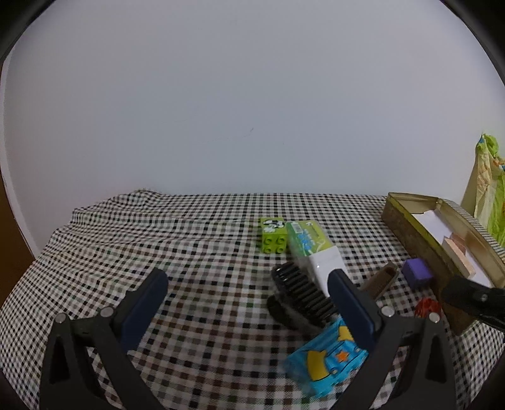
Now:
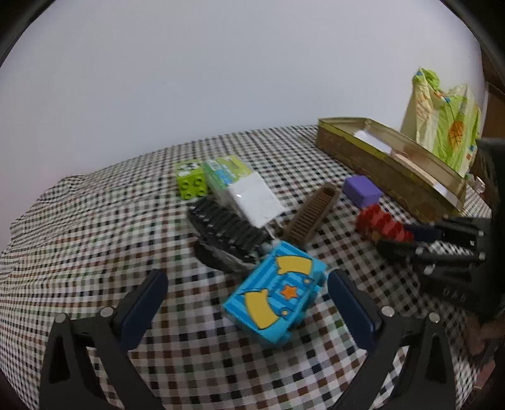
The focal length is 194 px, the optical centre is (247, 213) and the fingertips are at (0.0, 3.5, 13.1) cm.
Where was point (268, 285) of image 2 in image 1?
[328, 347]
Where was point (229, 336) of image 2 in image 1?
[278, 380]
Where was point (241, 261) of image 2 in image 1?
[310, 323]
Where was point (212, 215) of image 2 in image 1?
[294, 280]
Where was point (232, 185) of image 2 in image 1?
[313, 254]
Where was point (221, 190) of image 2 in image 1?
[301, 254]
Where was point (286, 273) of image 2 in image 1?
[343, 340]
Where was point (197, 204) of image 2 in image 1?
[282, 267]
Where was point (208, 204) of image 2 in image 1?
[292, 269]
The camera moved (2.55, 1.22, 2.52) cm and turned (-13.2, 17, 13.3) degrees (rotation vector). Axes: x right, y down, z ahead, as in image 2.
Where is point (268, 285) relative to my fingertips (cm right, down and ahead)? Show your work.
Match in image 1: (328, 347)
Lens distortion: too large to triangulate
Estimated depth ≈ 10.8 cm
Right of the camera ≈ 1.2 cm
Down from the camera ≈ 4.2 cm
Offset = (right, down, depth) - fingertips = (1.2, 4.2, 10.8) - (0.0, 3.5, 13.1) = (1.2, 0.7, -2.3) cm
Between the fingers? yes
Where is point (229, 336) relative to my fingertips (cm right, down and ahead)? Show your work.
Match in image 1: (278, 380)
Lens distortion: too large to triangulate
Estimated depth ≈ 11.1 cm
Right of the camera ≈ -1.2 cm
Down from the camera ≈ 8.2 cm
Offset = (right, down, depth) - fingertips = (-1.2, 8.2, 11.1) - (0.0, 3.5, 13.1) = (-1.2, 4.7, -2.0) cm
Between the fingers? no
